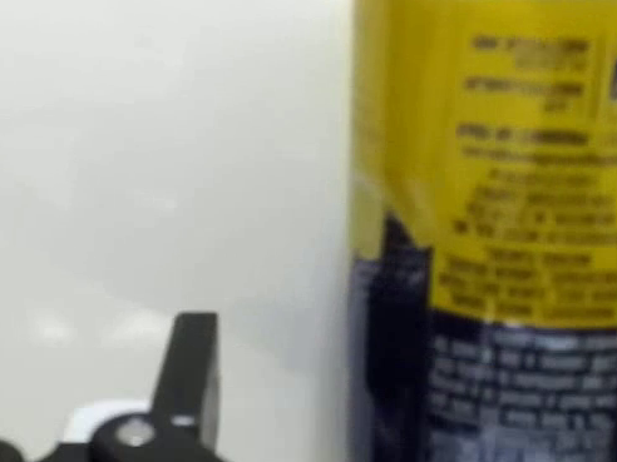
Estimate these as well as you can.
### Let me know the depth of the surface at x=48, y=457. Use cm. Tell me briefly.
The estimated depth of the surface at x=48, y=457 from the camera is 11.8 cm.

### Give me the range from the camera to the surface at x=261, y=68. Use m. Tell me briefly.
The distance from the camera to the surface at x=261, y=68 is 0.165 m.

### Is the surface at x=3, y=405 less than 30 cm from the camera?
yes

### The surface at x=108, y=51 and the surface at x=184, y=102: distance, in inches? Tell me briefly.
Taking depth into account, the surface at x=108, y=51 and the surface at x=184, y=102 are 0.6 in apart.

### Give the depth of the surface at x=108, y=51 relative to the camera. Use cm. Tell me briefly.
The range from the camera to the surface at x=108, y=51 is 16.1 cm.

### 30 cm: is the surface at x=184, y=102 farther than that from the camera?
no

